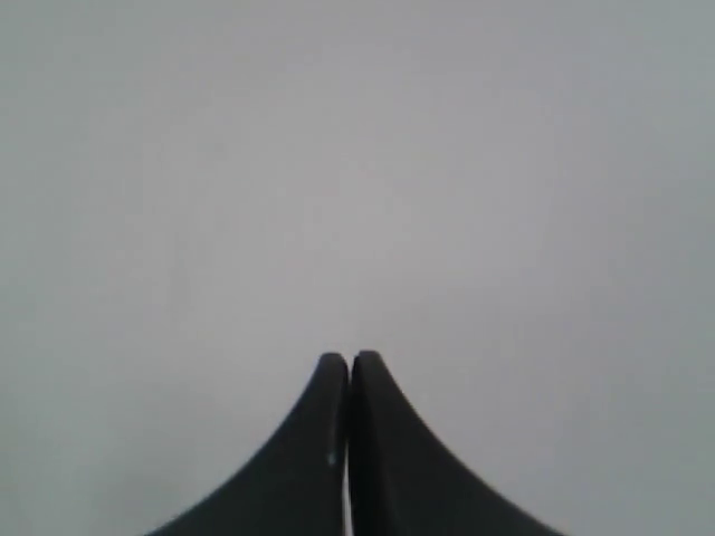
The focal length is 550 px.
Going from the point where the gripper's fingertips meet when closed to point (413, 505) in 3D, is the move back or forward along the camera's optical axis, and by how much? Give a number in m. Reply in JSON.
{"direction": "back", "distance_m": 0.056}

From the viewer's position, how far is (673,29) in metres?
0.42

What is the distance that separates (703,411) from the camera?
0.38 metres

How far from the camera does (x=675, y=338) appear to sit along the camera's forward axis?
1.263 feet

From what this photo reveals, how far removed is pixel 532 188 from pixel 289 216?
0.593 feet

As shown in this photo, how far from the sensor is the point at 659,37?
42.4 centimetres

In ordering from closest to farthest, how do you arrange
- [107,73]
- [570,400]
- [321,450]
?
1. [321,450]
2. [570,400]
3. [107,73]

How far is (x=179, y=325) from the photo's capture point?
1.317 feet

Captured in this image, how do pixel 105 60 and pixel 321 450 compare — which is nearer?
pixel 321 450

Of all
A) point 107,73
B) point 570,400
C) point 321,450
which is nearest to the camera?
point 321,450

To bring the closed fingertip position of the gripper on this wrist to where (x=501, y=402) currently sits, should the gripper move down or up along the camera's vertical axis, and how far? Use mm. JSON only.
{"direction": "down", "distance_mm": 79}

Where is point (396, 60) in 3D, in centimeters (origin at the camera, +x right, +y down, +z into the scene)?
(3.1, -14.3, 43.5)

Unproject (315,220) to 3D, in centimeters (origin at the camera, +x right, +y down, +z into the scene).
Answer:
(-3.0, -1.7, 41.0)

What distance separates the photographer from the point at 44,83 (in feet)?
1.47

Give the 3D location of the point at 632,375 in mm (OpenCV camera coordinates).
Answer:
(191, 92, 383)

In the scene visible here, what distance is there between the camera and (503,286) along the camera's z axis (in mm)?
396

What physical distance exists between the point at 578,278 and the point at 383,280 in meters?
0.14

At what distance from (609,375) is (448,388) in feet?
0.36

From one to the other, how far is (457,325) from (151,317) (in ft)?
0.73

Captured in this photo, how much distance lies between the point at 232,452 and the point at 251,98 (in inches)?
10.37

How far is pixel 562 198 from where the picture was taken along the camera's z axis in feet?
1.33

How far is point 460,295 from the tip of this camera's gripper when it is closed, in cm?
28.6

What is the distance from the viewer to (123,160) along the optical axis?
428 millimetres

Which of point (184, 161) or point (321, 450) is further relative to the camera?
point (184, 161)

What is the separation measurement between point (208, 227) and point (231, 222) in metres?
0.02

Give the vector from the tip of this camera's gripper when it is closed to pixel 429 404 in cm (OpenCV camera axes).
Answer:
(5.2, 8.2, 26.7)

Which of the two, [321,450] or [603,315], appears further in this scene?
[603,315]
